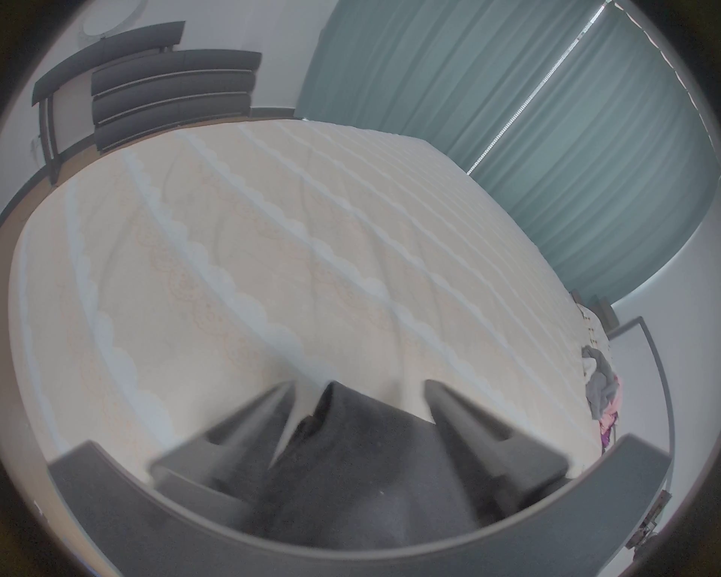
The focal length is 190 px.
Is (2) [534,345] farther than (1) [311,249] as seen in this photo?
Yes

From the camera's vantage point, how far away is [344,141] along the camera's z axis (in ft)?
1.112

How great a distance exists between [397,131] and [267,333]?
1.682m

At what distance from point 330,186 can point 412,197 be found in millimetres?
157

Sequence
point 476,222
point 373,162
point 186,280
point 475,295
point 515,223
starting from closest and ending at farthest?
point 186,280 → point 475,295 → point 373,162 → point 476,222 → point 515,223

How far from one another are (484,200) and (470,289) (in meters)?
0.702

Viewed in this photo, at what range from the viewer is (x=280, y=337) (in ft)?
0.357

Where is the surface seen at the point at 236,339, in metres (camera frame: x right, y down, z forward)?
(-0.070, 0.029, 0.097)

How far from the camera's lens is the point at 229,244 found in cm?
12.5

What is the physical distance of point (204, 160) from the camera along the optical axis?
0.152 meters

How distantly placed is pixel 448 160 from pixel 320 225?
1022mm

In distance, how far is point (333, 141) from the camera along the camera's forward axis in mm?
316

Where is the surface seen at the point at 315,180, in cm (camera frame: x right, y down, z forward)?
(-5.4, -13.0, 21.5)

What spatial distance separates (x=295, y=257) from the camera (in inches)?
5.70

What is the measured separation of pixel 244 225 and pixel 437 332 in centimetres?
18.8

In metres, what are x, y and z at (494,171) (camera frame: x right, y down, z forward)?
(0.879, -0.762, 1.000)

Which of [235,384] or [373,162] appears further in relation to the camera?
[373,162]

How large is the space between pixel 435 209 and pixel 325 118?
1885 millimetres

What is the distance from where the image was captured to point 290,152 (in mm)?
230

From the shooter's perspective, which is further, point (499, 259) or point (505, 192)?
point (505, 192)

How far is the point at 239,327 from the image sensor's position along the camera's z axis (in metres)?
0.101

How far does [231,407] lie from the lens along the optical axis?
7.7cm

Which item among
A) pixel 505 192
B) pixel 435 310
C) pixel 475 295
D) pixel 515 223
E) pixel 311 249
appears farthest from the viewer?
pixel 505 192
